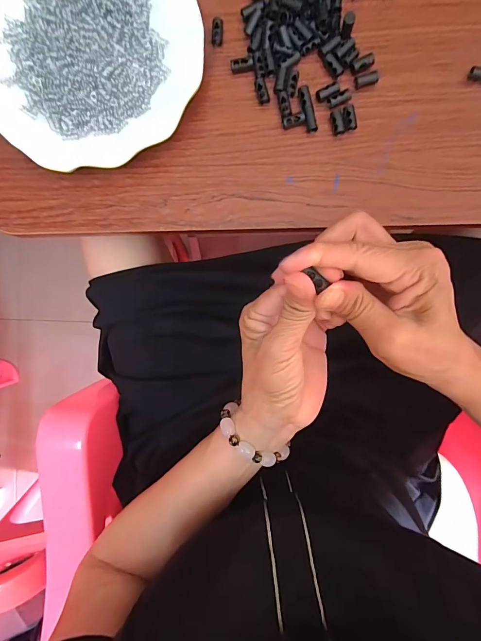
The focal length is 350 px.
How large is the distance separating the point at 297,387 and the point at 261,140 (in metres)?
0.21

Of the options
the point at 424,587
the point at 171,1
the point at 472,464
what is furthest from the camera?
the point at 472,464

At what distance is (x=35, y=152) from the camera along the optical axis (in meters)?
0.28

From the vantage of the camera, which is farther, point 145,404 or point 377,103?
point 145,404

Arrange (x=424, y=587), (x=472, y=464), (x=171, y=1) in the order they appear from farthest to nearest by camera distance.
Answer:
1. (x=472, y=464)
2. (x=171, y=1)
3. (x=424, y=587)

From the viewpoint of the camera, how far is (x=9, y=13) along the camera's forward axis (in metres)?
0.28

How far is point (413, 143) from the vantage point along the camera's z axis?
0.960ft

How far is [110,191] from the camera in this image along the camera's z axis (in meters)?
0.30

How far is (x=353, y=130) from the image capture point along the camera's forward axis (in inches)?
11.54

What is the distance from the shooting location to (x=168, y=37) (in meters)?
0.28

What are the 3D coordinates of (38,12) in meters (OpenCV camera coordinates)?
(-0.164, -0.250, 0.283)

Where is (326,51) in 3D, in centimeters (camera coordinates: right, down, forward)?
(7.1, -22.3, 28.8)

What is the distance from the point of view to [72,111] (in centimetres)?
28.6

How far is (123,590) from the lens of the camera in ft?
0.88

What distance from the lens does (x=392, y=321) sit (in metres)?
0.20

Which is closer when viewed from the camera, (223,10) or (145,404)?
(223,10)

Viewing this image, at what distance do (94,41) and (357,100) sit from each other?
22.1 centimetres

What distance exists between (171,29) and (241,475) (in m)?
0.36

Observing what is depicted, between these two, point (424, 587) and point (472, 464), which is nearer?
point (424, 587)

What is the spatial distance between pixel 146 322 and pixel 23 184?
17.3cm

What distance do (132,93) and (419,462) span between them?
0.48 meters

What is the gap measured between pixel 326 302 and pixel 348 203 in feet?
0.44

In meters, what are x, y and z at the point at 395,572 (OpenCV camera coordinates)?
(0.091, 0.148, 0.204)
